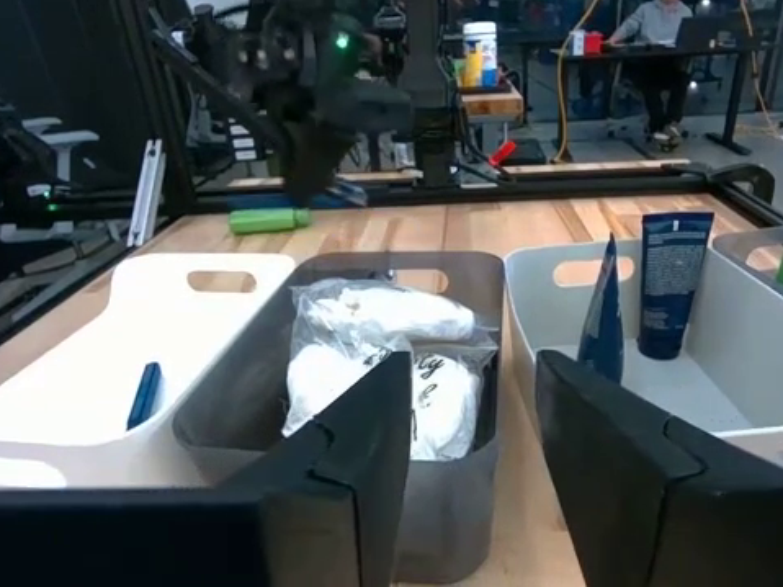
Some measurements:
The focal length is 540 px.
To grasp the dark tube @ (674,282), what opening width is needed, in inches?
around 1.5 in
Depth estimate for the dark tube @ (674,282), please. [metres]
around 0.351 m
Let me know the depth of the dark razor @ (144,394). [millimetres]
around 354 mm
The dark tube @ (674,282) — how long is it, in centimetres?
around 10.2 cm
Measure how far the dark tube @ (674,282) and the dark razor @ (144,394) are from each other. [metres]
around 0.360 m
